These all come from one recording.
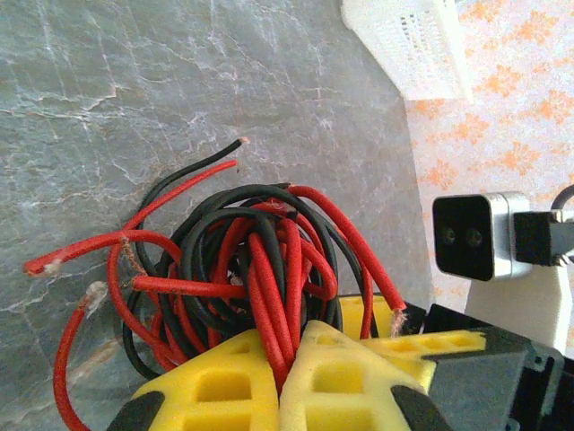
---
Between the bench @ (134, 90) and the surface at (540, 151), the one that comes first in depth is the bench @ (134, 90).
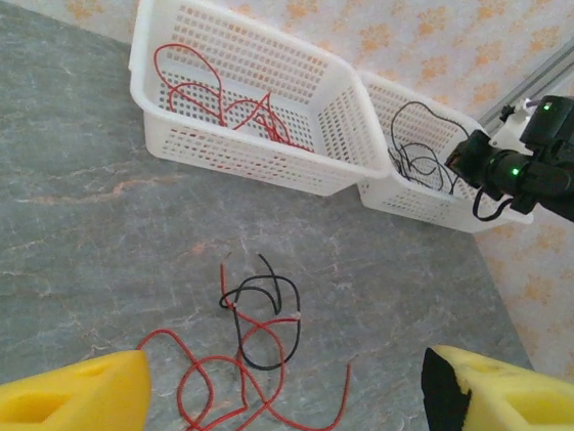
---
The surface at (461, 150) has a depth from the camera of 0.588m.
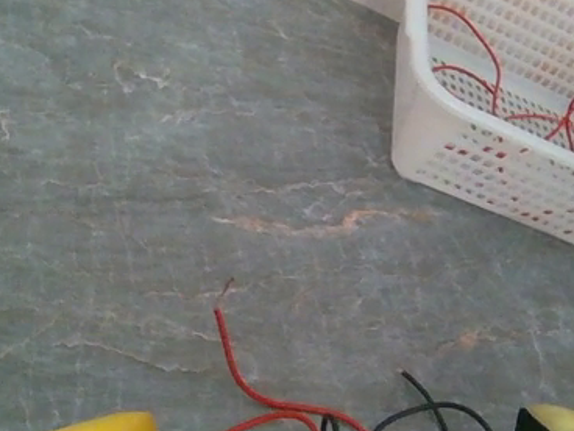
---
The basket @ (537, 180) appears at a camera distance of 0.423m.
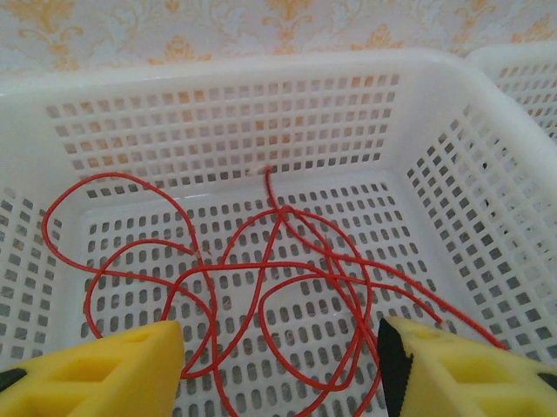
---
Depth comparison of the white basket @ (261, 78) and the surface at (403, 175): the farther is the surface at (403, 175).
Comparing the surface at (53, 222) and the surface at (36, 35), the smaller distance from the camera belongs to the surface at (36, 35).
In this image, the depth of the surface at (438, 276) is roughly 0.258m.
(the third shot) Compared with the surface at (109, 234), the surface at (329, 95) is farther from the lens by 0.147m.
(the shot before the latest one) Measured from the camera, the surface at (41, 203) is 0.346m away.
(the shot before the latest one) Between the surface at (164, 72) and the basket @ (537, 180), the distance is 0.275m.
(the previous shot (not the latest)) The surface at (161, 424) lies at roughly 0.302m from the camera.
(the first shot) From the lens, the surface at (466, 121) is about 0.640m away.
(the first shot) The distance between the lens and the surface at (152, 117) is 0.160m.
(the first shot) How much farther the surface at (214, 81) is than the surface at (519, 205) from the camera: 0.044m.
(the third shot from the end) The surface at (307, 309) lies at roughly 0.493m from the camera.
